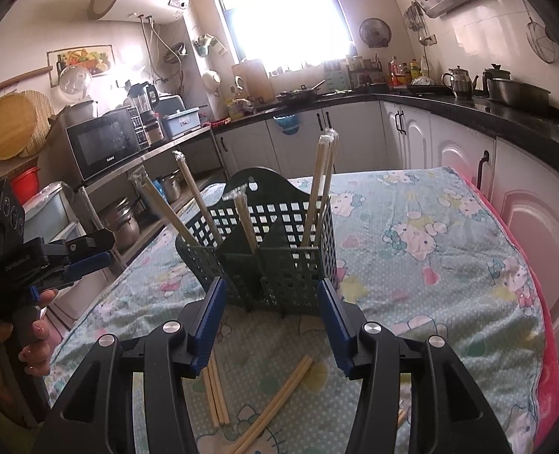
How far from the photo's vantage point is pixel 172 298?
33.6 cm

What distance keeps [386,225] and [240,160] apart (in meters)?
1.554

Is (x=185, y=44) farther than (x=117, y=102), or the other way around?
(x=185, y=44)

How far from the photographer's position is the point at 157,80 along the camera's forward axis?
1438 millimetres

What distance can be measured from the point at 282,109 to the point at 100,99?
1.291 meters

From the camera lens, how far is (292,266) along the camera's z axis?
0.215 metres

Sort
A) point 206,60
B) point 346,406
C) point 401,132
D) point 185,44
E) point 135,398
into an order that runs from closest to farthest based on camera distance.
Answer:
point 346,406 → point 135,398 → point 401,132 → point 185,44 → point 206,60

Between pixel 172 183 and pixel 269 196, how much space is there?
1.221m

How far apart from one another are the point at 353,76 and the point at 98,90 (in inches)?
77.89

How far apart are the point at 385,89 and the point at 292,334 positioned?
1894 millimetres

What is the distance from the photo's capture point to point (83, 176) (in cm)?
67.0

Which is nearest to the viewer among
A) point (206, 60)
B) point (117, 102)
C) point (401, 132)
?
point (401, 132)

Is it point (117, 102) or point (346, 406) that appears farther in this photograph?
point (117, 102)

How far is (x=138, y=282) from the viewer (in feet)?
1.309

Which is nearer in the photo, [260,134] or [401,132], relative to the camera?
[401,132]

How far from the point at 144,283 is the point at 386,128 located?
60.99 inches

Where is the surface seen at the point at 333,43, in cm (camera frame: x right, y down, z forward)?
(51.0, -168.6, 155.7)

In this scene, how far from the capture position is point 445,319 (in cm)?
17.8

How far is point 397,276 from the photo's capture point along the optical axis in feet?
0.868

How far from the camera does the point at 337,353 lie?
7.9cm

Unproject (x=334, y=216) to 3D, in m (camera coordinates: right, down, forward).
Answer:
(0.105, -0.020, 0.426)

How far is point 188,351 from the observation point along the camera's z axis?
0.224ft

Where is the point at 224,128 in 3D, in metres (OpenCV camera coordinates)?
(-0.416, -0.762, 1.606)
